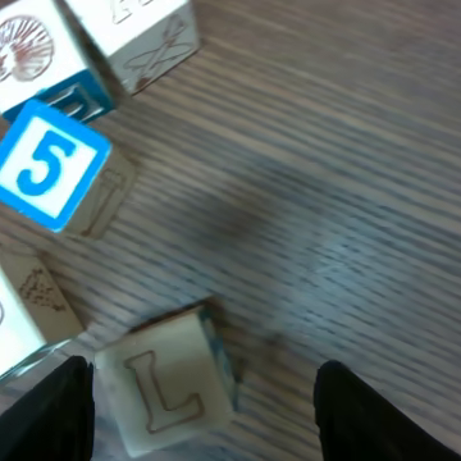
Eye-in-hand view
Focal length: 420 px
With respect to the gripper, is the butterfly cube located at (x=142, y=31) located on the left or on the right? left
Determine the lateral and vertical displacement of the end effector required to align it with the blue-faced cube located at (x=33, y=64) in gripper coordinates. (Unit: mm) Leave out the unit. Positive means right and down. (-53, -65)
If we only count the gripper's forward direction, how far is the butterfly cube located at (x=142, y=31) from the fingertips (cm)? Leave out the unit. 6
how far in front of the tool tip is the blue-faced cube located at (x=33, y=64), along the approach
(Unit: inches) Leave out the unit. 2
